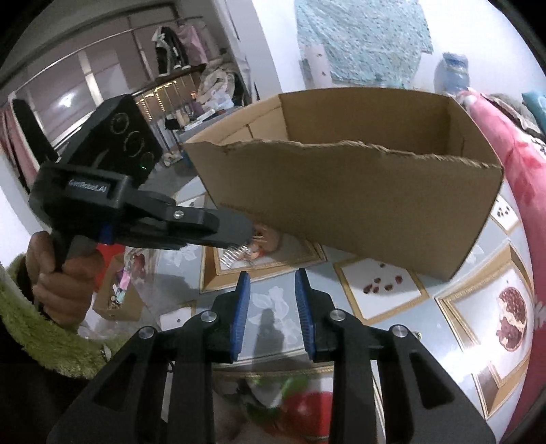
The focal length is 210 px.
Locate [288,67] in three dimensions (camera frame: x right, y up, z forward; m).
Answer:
(0.168, 1.501, 1.568)

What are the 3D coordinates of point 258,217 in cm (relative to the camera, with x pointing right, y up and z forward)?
(-1.4, 1.0, 24.0)

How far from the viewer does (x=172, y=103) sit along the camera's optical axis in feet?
7.005

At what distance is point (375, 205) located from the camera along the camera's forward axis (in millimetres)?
133

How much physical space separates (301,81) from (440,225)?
2.241 meters

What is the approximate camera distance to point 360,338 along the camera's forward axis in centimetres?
6.4

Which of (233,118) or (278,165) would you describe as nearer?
(278,165)

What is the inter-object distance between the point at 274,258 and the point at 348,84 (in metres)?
2.209

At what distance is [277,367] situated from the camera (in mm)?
132

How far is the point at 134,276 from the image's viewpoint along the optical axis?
0.859 feet

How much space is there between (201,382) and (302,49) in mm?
2445

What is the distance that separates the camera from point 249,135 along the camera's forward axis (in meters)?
0.305

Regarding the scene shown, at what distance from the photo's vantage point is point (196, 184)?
0.390m

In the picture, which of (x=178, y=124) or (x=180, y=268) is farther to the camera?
(x=178, y=124)

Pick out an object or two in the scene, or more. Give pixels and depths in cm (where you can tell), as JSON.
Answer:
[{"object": "patterned table", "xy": [392, 270], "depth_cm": 16.1}, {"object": "fuzzy green sleeve", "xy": [41, 336]}]

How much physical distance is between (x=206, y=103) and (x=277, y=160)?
185.9cm

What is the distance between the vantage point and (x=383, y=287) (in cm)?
15.4

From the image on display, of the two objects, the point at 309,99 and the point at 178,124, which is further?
the point at 178,124
